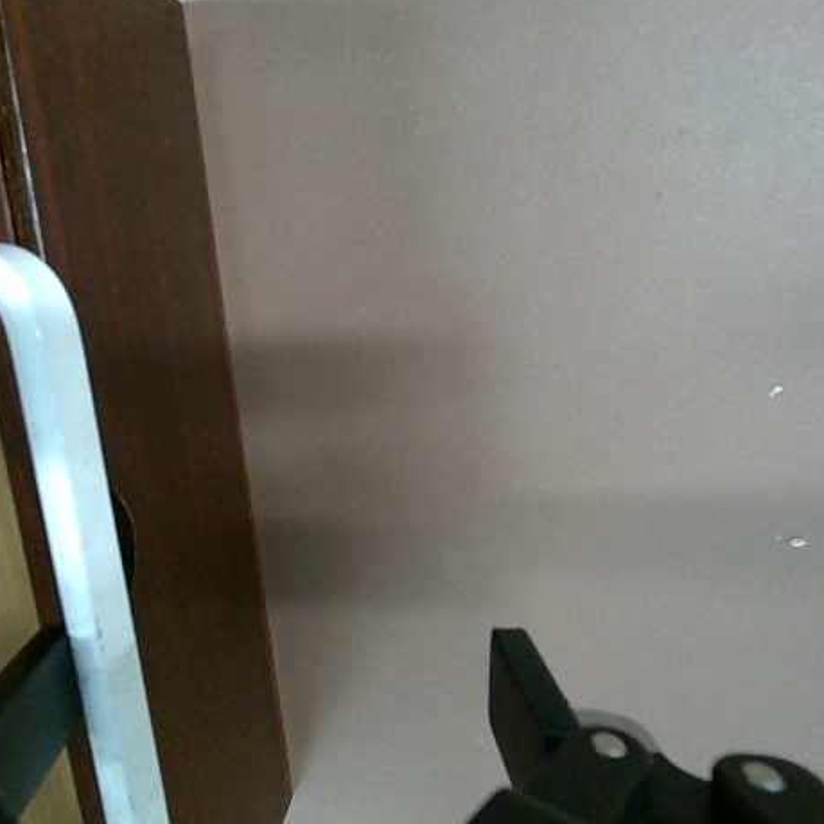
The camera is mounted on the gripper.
In the gripper frame, how far must I translate up or down so I'm aligned with the white handle in inches? Round it. Just the number. Count down as positive.
-3
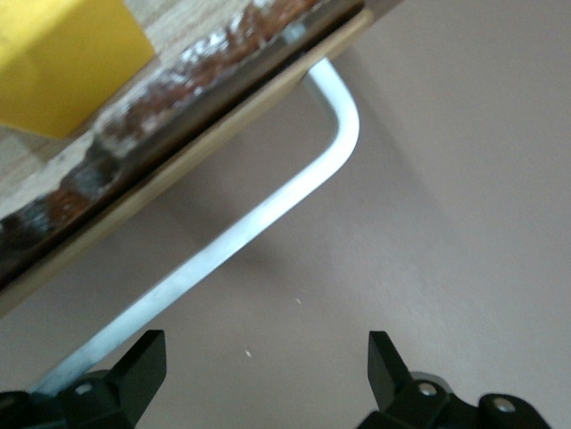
In the gripper frame, how far must I translate up or down so I'm aligned with the yellow block in inches? Round it. Just the number. Positive means down.
-6
